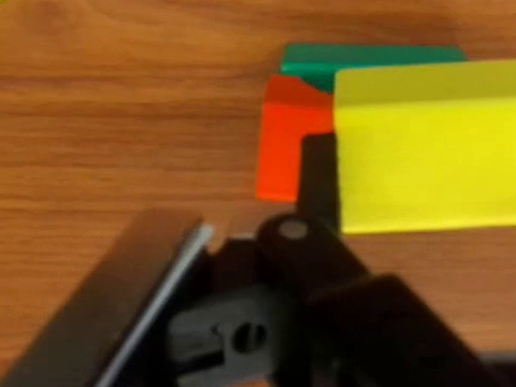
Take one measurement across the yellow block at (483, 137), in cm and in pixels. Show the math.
Real span ≈ 3.7 cm
Endpoints: (480, 61), (488, 225)
Span in pixels = √((488 − 480)² + (225 − 61)²) = 164 px
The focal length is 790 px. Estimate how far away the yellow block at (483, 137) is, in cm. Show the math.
Distance = focal length × real span ÷ span in pixels = 790 × 3.7 ÷ 164 = 17.8 cm
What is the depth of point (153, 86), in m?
0.28
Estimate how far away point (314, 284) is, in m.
0.10
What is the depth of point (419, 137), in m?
0.16
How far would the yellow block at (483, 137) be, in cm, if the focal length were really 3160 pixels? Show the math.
Distance = focal length × real span ÷ span in pixels = 3160 × 3.7 ÷ 164 = 71.3 cm
